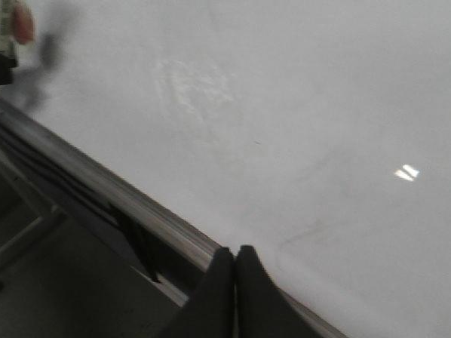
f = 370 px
Up-down offset from the TCP line to the marker, per the wrist camera? I need it in cm. Format: JSON Count down as positive.
Answer:
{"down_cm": -6.1}
In image terms, is the marker left of the end effector? Format: JSON
Answer:
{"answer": true}
What is the forward (approach-axis) distance from the jaw tips to the marker? I need it in cm. Format: JSON
Answer:
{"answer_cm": 18.2}
